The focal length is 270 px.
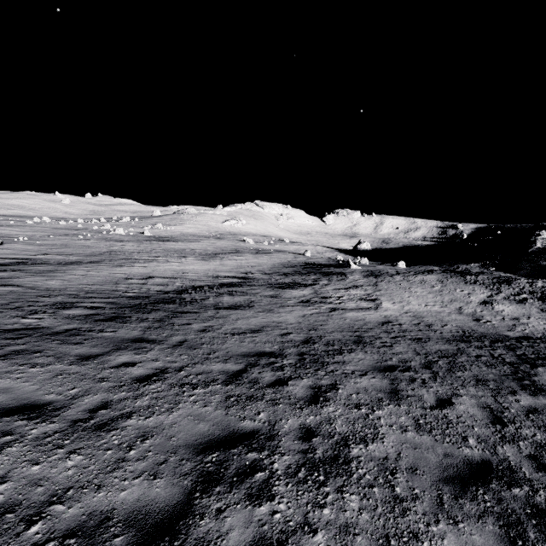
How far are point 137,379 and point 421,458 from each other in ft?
20.4

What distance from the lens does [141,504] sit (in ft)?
11.5

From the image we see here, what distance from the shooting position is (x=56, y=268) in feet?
71.5

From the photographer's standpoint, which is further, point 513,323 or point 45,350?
point 513,323

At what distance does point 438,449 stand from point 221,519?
403 cm

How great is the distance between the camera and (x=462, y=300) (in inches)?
804

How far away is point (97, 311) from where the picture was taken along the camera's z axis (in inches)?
479

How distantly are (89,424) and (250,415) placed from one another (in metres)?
2.93

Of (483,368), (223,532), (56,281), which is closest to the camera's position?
(223,532)

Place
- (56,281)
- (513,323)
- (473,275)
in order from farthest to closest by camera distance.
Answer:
(473,275), (56,281), (513,323)

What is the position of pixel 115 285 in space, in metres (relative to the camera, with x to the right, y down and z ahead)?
(-10.35, 0.81, 17.95)

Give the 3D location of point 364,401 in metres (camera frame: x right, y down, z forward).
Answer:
(2.19, 3.06, 6.51)

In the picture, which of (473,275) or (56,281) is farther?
(473,275)

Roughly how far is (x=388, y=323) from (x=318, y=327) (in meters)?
4.42

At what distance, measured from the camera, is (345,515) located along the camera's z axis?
3570 millimetres

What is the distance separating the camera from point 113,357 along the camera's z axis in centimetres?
775

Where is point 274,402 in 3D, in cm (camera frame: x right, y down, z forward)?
(3, 291, 616)

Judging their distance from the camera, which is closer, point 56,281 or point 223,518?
point 223,518

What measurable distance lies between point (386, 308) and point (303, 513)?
16.8 metres

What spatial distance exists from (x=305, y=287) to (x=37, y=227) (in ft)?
200

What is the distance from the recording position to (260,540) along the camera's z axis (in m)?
3.18

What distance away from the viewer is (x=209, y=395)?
622cm

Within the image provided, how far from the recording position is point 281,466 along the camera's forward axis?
170 inches
